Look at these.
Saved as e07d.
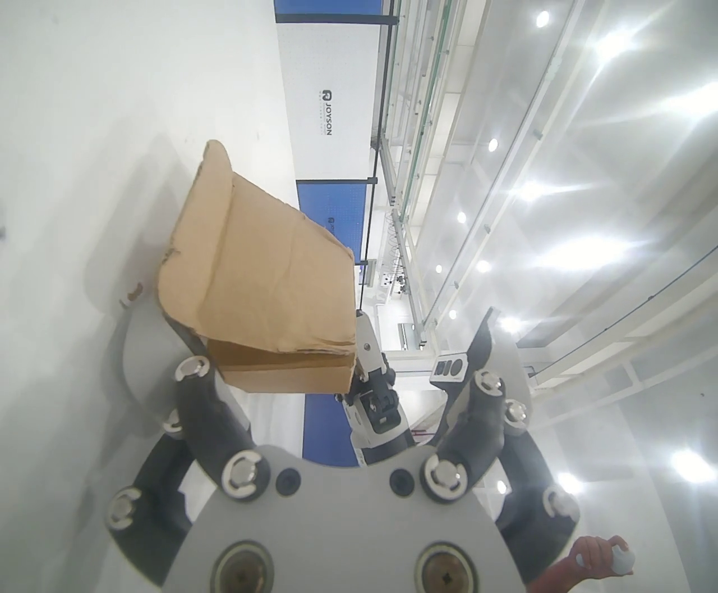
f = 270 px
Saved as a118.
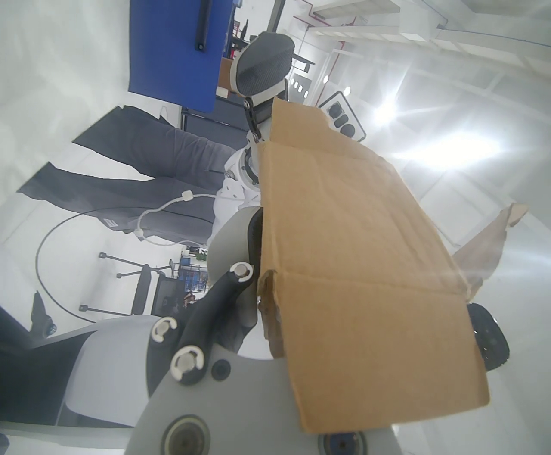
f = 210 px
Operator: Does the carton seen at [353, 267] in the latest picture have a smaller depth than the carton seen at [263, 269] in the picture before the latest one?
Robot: yes
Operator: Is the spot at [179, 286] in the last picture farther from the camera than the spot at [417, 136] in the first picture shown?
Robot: no
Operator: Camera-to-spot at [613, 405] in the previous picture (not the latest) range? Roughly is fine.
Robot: 4.1 meters
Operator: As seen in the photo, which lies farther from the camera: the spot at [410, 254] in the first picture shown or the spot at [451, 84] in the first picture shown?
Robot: the spot at [410, 254] in the first picture shown
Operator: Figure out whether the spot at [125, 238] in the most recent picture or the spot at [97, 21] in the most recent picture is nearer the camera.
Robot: the spot at [97, 21] in the most recent picture
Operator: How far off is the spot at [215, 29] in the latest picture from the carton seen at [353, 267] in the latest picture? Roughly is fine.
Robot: 0.6 meters
